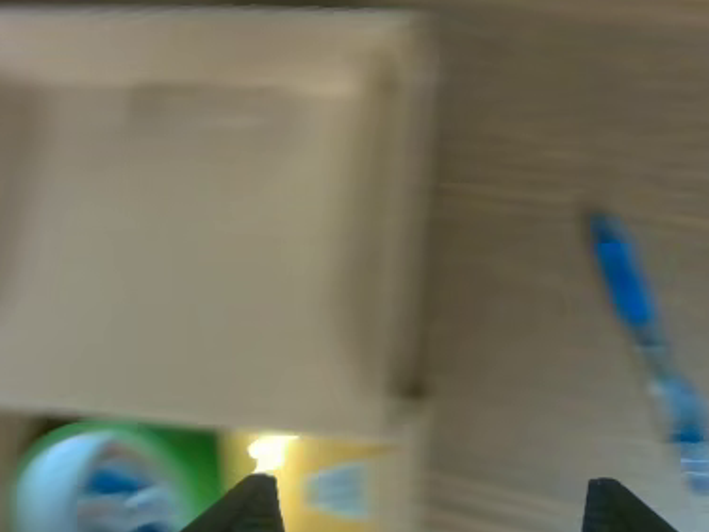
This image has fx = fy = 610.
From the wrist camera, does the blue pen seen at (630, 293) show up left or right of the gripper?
Right, that's it.
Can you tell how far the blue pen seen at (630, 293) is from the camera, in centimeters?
It's about 29.4 cm away.
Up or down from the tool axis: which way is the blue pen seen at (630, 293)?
Go down.
